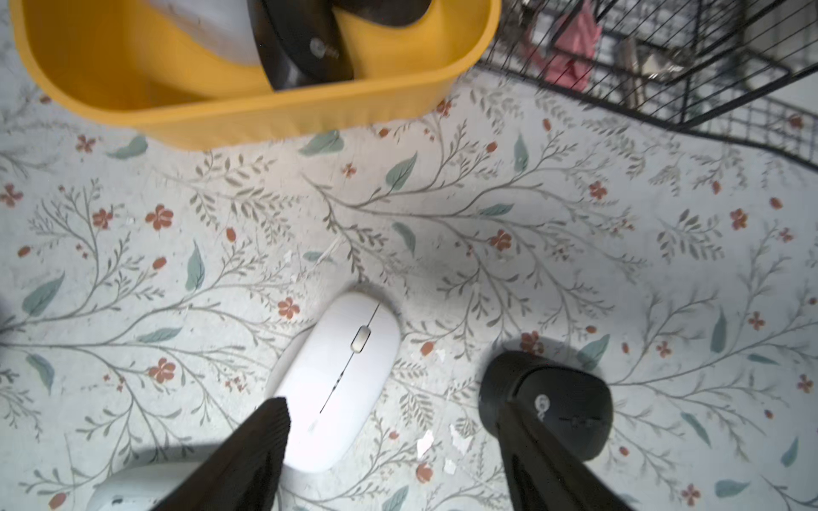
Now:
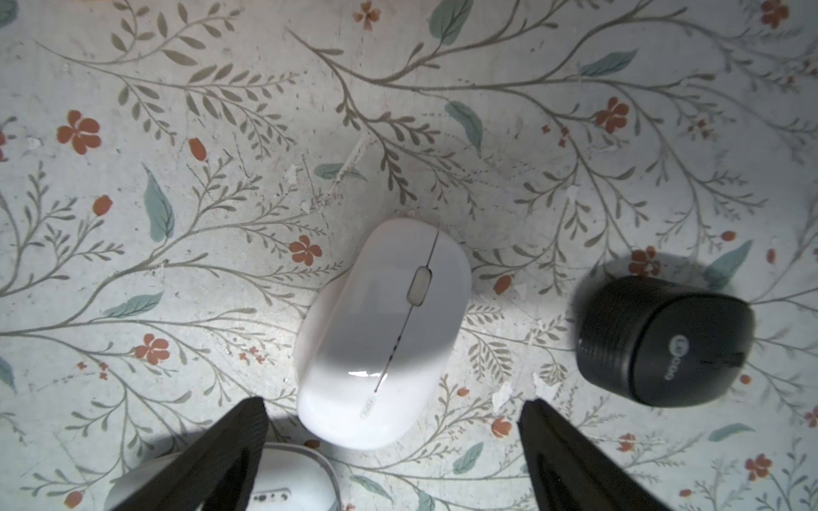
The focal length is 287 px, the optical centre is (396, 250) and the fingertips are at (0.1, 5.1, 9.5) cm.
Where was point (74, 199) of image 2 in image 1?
[142, 257]
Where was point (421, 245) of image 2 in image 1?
[366, 311]
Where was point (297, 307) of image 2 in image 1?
[275, 349]
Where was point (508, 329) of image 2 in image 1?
[431, 385]
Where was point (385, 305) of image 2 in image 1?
[335, 350]
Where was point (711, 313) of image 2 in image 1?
[568, 382]
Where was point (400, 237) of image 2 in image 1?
[352, 304]
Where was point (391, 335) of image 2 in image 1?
[336, 372]
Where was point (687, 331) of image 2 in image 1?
[549, 393]
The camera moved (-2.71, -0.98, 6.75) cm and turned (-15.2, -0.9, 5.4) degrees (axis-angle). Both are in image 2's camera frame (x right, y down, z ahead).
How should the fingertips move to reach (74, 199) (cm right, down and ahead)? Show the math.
In image 1: (142, 257)
Lens distortion: small
Without the rotation = (142, 257) rotated by (15.2, 0.9, -5.4) degrees = (144, 204)
Shift in x = 144 − 74 = 70 px
Pixels from centre = 144 − 396 = -252 px
Depth = (focal length × move right − pixels from centre × move ahead) / shift = (287 × (-2.71) − (-252) × 6.75) / 70 = (-777.77 − (-1701)) / 70 = 923.23 / 70 = 13.2 cm
Right of the camera ≈ -14.9 cm
Down from the camera ≈ -2.2 cm
From the fingertips = (right, down, depth) − fingertips = (-14.9, -2.2, 13.2) − (0.1, 5.1, 9.5) = (-15.0, -7.3, 3.7) cm
Would the fingertips close on that exact spot? no
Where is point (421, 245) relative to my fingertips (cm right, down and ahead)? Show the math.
In image 1: (366, 311)
Lens distortion: small
Without the rotation = (366, 311) rotated by (15.2, 0.9, -5.4) degrees = (373, 236)
Shift in x = 373 − 421 = -48 px
Pixels from centre = 373 − 396 = -23 px
Depth = (focal length × move right − pixels from centre × move ahead) / shift = (287 × (-2.71) − (-23) × 6.75) / (-48) = (-777.77 − (-155.25)) / (-48) = -622.52 / (-48) = 13.0 cm
Right of the camera = (x − centre x) × depth / focal length = (421 − 396) × 13.0 / 287 = 1.1 cm
Down from the camera = (y − centre y) × depth / focal length = (245 − 250) × 13.0 / 287 = -0.2 cm
From the fingertips = (right, down, depth) − fingertips = (1.1, -0.2, 13.0) − (0.1, 5.1, 9.5) = (1.0, -5.3, 3.5) cm
Would the fingertips close on that exact spot? no
